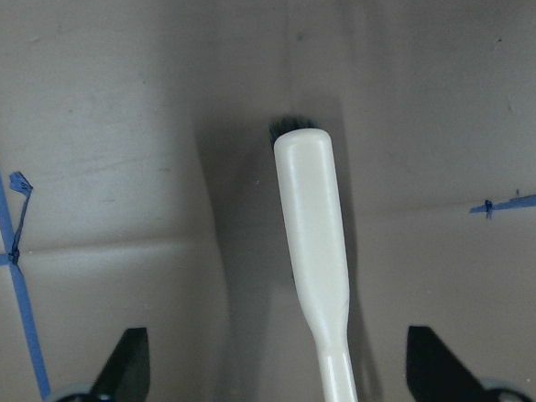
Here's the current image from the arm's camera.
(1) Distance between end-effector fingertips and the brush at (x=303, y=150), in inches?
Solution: 5.5in
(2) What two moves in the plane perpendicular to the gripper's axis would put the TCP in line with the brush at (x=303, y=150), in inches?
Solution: right by 0.9in; up by 2.6in
